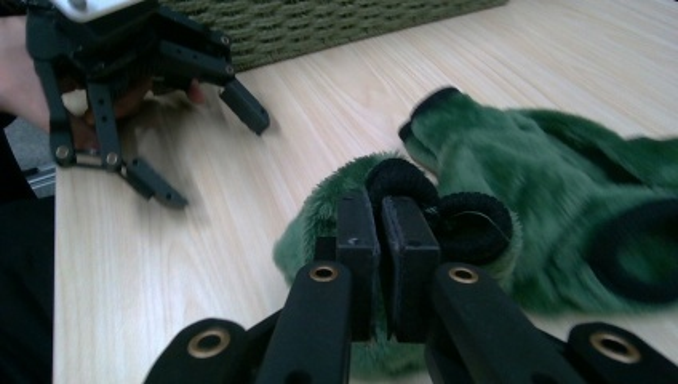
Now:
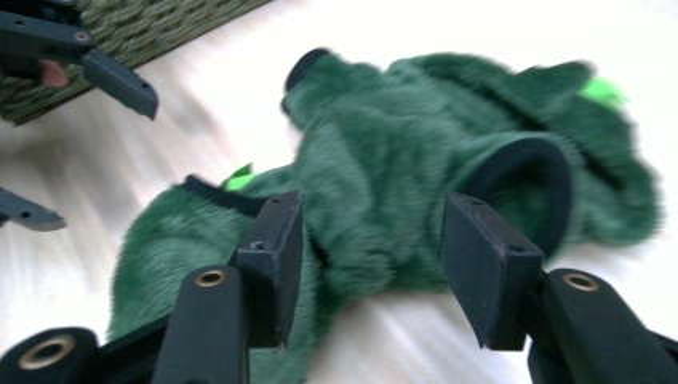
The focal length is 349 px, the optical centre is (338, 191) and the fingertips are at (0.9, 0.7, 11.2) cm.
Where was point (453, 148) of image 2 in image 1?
[590, 191]
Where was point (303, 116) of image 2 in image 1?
[434, 139]
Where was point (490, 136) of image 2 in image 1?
[616, 188]
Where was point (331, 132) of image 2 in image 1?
[470, 158]
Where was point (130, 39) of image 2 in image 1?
[266, 42]
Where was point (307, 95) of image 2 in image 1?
[442, 123]
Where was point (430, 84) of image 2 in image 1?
[543, 134]
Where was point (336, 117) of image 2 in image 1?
[473, 147]
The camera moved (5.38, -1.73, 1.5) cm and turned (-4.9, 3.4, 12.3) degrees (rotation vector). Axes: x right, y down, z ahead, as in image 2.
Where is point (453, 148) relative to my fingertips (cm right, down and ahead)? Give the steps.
In image 1: (590, 191)
Lens distortion: small
With the camera's turn undone = (590, 191) rotated by (4.9, -3.4, -12.3) degrees = (554, 112)
Shift in x = 554 - 453 = 101 px
Pixels from centre = 554 - 338 = 216 px
Depth = (focal length * move right - pixels from centre * move ahead) / shift = (349 * 5.38 - 216 * 1.5) / 101 = (1877.62 - 324) / 101 = 1553.62 / 101 = 15.4 cm
Right of the camera = (x - centre x) * depth / focal length = (453 - 338) * 15.4 / 349 = 5.1 cm
Down from the camera = (y - centre y) * depth / focal length = (148 - 191) * 15.4 / 349 = -1.9 cm
Offset = (right, down, depth) - fingertips = (5.1, -1.9, 15.4) - (0.9, 0.7, 11.2) = (4.2, -2.6, 4.2) cm
Would closing now pinch that exact spot? no
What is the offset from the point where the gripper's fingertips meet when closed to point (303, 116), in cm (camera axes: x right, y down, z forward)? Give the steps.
In image 1: (434, 139)
Lens distortion: small
With the camera's turn undone = (434, 139) rotated by (4.9, -3.4, -12.3) degrees = (397, 92)
Shift in x = 397 - 303 = 94 px
Pixels from centre = 397 - 338 = 59 px
Depth = (focal length * move right - pixels from centre * move ahead) / shift = (349 * 5.38 - 59 * 1.5) / 94 = (1877.62 - 88.5) / 94 = 1789.12 / 94 = 19.0 cm
Right of the camera = (x - centre x) * depth / focal length = (303 - 338) * 19.0 / 349 = -1.9 cm
Down from the camera = (y - centre y) * depth / focal length = (116 - 191) * 19.0 / 349 = -4.1 cm
Offset = (right, down, depth) - fingertips = (-1.9, -4.1, 19.0) - (0.9, 0.7, 11.2) = (-2.8, -4.8, 7.8) cm
Would closing now pinch that exact spot? no
